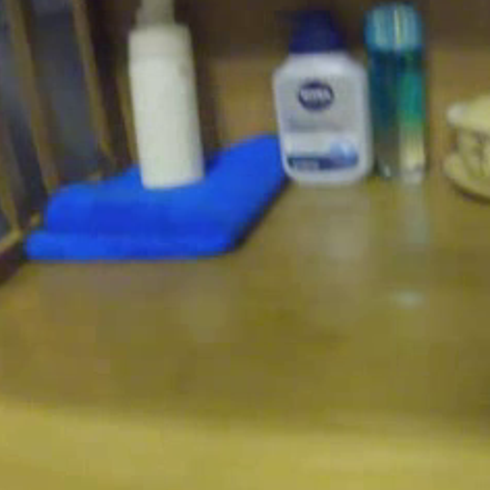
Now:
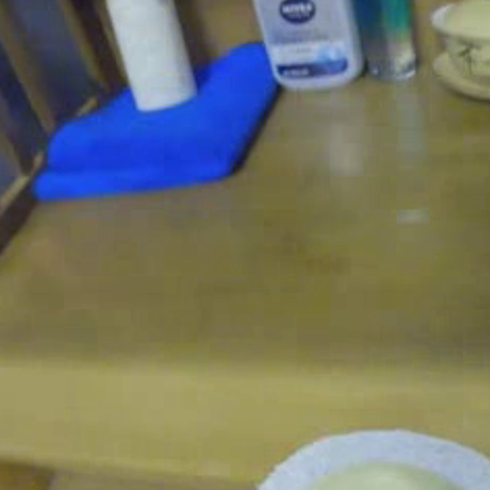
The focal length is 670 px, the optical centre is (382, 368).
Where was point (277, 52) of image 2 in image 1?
[290, 142]
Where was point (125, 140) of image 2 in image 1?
[126, 206]
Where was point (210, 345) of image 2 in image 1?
[185, 404]
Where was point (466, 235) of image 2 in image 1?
[469, 317]
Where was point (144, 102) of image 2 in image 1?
[149, 178]
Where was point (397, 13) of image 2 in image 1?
[413, 110]
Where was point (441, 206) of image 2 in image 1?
[444, 290]
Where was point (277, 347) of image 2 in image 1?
[258, 410]
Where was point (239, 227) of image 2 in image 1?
[232, 297]
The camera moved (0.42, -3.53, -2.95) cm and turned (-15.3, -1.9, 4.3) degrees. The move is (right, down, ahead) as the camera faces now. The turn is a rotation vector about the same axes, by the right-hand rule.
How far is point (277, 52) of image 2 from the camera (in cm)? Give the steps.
Same point in image 1: (290, 142)
Lens distortion: too large to triangulate
Depth: about 38.9 cm
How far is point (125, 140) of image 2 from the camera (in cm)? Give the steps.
Same point in image 1: (126, 206)
Lens distortion: too large to triangulate
Depth: about 35.7 cm
